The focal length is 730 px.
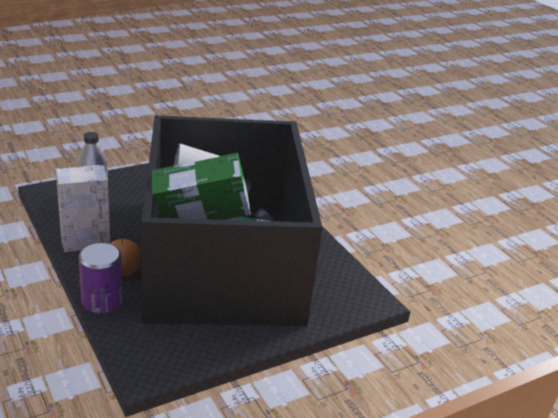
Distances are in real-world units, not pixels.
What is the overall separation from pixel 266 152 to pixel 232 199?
0.308 meters

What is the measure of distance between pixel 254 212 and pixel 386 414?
852mm

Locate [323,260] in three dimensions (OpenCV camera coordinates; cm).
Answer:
(9.2, 10.8, 151.6)

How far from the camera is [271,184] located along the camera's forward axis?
1620 mm

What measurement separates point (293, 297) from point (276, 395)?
938 mm

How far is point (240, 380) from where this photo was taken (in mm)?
2186

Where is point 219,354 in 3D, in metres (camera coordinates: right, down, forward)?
(-0.103, 0.252, 1.256)

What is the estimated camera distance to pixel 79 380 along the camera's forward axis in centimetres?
212.1

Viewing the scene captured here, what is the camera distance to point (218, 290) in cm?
127.6

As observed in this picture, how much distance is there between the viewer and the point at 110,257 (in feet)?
4.186

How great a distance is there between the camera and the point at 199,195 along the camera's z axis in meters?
1.274

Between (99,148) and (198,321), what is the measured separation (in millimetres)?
436

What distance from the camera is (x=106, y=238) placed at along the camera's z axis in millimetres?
1470

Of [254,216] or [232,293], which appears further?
[254,216]

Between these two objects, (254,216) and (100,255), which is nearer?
(100,255)

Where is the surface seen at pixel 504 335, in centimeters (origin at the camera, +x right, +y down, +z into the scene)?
(75.7, 42.6, 248.1)

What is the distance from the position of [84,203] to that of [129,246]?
0.128 meters

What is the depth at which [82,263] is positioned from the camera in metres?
1.260

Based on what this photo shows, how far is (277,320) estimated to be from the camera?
1.326 meters

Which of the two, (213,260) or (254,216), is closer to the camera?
(213,260)

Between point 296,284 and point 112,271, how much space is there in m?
0.323
